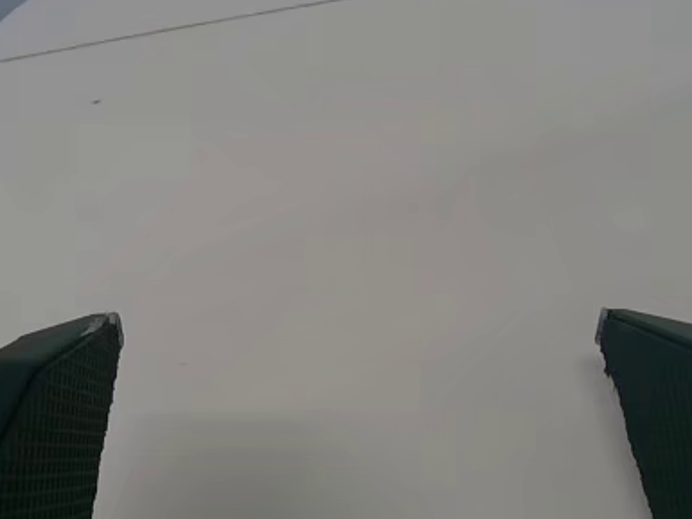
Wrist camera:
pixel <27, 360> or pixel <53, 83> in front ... Pixel <27, 360>.
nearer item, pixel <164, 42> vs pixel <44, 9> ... Pixel <164, 42>.
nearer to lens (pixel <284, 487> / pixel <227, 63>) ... Pixel <284, 487>.
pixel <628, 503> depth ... 9.9 cm.
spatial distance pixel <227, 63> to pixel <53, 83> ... 7.6 cm.
